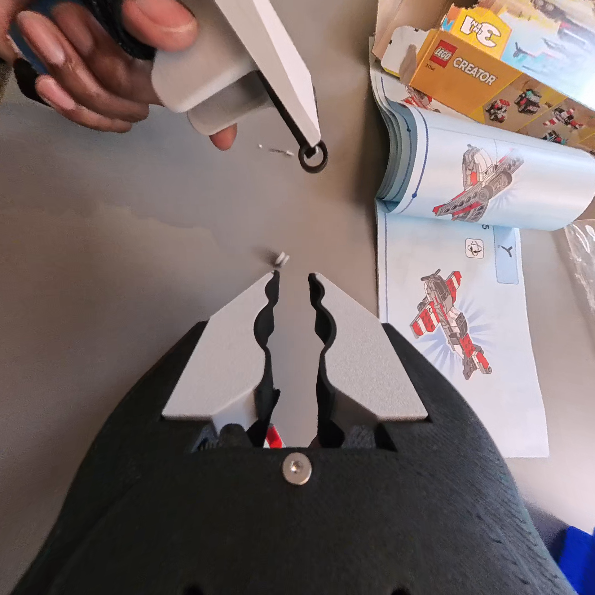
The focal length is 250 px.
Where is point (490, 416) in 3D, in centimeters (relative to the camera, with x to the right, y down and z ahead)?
(14.2, 8.8, 18.4)

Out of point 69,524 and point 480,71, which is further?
point 480,71

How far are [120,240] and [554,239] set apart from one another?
1.179 ft

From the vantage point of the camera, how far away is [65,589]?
37mm

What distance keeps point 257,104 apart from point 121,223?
0.411ft

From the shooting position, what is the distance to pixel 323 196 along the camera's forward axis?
0.205 m

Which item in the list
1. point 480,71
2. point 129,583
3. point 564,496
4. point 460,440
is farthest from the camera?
point 480,71

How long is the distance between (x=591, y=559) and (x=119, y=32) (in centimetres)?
35.8

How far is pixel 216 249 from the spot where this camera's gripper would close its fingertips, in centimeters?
7.0

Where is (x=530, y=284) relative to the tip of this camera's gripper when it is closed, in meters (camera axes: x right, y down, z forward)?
(0.199, 0.003, 0.059)

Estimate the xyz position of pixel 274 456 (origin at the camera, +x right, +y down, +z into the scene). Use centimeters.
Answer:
(-0.5, 3.3, 5.2)

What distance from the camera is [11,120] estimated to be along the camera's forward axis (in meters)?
0.184

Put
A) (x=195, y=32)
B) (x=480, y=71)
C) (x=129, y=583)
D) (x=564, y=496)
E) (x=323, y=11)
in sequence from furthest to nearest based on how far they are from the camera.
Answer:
(x=323, y=11), (x=480, y=71), (x=564, y=496), (x=195, y=32), (x=129, y=583)

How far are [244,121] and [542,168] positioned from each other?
21.9cm

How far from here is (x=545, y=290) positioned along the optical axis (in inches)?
8.35

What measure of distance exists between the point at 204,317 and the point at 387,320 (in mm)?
135

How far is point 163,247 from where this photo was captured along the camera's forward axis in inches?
7.09

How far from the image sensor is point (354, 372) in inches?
2.99

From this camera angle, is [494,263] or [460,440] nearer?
[460,440]

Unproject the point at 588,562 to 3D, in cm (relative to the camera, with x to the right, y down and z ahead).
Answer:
(17.2, 15.7, 14.8)

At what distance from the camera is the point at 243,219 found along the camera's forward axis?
19.2 centimetres

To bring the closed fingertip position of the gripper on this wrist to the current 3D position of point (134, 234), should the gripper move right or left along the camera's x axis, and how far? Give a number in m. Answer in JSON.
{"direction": "left", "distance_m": 0.116}

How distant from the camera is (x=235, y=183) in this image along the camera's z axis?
0.198 m

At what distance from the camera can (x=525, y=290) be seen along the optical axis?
0.210 metres

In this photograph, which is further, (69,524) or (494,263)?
(494,263)

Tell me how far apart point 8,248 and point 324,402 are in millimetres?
230

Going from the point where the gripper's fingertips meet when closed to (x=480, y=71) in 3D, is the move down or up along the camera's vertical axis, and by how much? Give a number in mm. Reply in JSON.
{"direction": "up", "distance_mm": 172}
